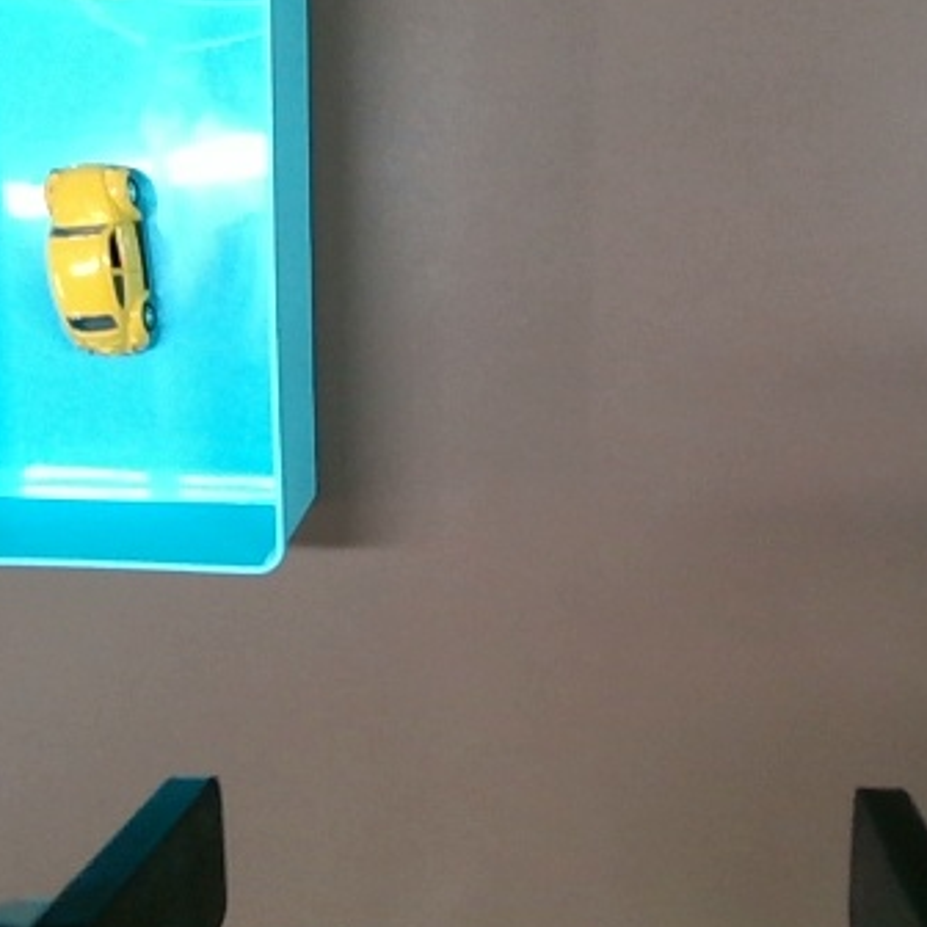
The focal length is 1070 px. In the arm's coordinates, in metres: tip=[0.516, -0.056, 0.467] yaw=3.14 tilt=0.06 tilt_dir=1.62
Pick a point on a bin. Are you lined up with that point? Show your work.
Bin: at (291, 268)
Spot straight below the gripper: (587, 433)
Gap right in the picture ≈ -0.151 m
Gap up in the picture ≈ 0.098 m
Picture right, in the arm's axes = (cos(yaw), sin(yaw)) = (cos(3.14), sin(3.14)) = (-1.000, 0.002)
Picture up, in the arm's axes = (-sin(yaw), cos(yaw)) = (-0.002, -1.000)
Move = gap right × picture right + gap up × picture up = -0.151 × (-1.000, 0.002) + 0.098 × (-0.002, -1.000) = (0.151, -0.098) m
New position = tip + move = (0.516, -0.056) + (0.151, -0.098) = (0.667, -0.154) m
Length of the move = √(0.151² + (-0.098)²) = 0.180 m
Lined up (within 0.02 m)? 0.180 ≥ 0.02, so no
